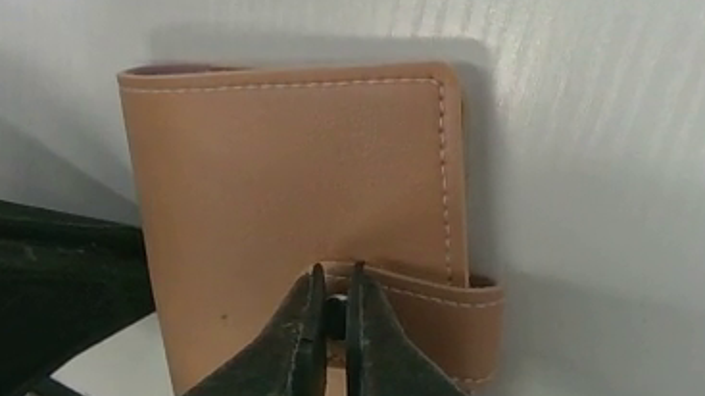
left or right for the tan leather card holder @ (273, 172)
left
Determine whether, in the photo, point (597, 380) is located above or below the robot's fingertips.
below
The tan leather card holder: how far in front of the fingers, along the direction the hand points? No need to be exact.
~2 centimetres
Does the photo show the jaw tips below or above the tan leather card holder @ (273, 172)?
below
